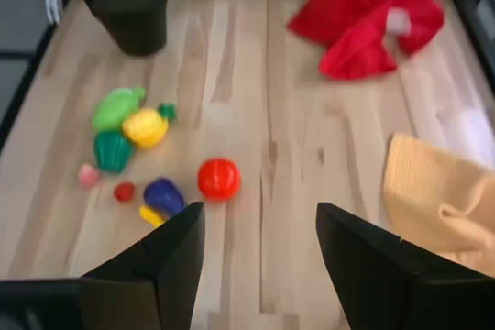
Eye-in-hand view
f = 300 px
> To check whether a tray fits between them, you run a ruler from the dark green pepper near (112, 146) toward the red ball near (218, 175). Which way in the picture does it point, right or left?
Right
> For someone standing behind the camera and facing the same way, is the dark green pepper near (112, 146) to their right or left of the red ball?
Left
